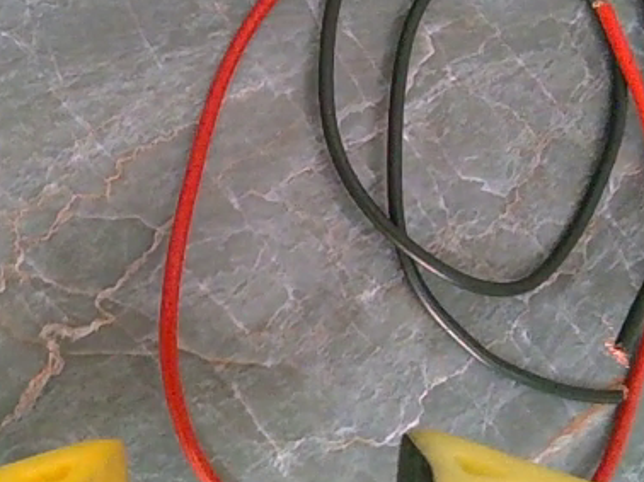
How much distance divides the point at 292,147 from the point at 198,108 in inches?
0.86

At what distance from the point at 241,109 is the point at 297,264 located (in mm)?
35

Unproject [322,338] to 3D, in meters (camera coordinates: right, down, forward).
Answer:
(0.000, 0.021, 0.146)

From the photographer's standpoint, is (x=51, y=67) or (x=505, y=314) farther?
(x=505, y=314)

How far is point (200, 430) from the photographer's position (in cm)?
13.6

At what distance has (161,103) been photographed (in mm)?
136

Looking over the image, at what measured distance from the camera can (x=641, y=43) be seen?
176mm

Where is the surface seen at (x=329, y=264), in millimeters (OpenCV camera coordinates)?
(1, 5, 147)

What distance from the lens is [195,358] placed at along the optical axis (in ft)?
0.448

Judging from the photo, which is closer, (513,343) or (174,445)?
(174,445)

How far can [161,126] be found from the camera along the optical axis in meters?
0.136

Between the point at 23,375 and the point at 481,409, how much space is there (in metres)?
0.100

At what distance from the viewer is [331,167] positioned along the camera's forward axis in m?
0.148

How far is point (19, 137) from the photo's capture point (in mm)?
126

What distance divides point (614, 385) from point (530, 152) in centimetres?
6.0

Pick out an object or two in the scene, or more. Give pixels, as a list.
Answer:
- red cable (172, 269)

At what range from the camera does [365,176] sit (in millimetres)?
150

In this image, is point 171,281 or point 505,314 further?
point 505,314
